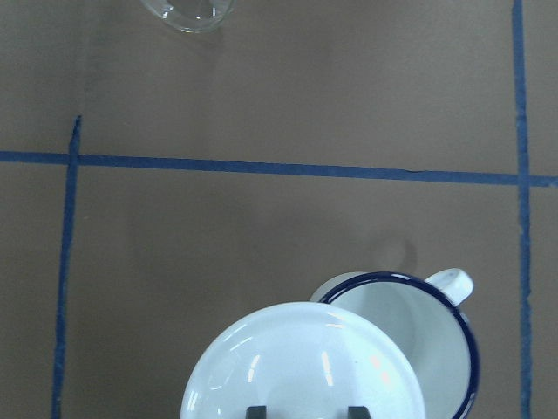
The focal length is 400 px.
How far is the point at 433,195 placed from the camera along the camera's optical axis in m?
0.354

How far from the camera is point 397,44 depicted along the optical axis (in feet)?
1.196

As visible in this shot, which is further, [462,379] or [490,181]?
[490,181]

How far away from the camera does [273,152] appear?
0.359 meters

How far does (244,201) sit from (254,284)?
0.073m

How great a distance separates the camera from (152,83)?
1.202 ft

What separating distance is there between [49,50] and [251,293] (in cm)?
28.9

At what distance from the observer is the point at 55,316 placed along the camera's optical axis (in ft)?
1.153

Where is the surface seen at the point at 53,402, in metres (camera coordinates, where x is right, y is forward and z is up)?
(-0.194, 0.346, -0.165)

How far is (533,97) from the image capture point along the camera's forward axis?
35.9 centimetres

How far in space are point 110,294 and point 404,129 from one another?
29.6 centimetres

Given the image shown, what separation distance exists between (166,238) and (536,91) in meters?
0.354

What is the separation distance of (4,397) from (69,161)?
213 mm

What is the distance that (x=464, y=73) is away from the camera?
361 mm

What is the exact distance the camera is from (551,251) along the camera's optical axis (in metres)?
0.349

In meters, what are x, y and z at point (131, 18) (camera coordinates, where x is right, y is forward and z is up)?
(-0.136, 0.372, 0.177)

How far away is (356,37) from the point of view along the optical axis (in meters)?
0.366

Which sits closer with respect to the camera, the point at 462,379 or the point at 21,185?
the point at 462,379

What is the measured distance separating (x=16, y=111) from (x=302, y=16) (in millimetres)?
274

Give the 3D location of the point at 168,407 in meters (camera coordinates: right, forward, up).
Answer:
(-0.094, 0.344, -0.167)
